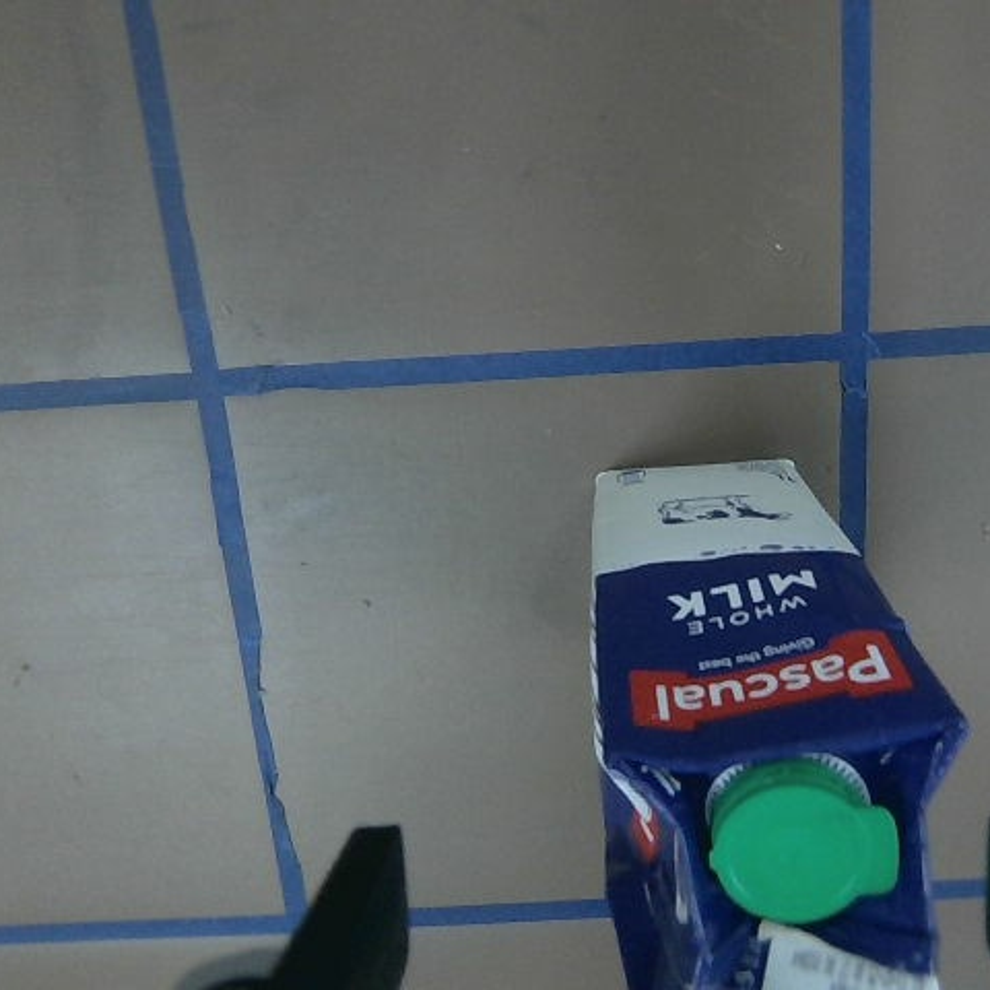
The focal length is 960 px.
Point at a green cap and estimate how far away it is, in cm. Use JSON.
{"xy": [801, 840], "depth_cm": 18.3}
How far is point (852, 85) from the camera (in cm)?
32.4
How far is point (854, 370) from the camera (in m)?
0.35
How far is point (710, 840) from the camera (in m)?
0.19
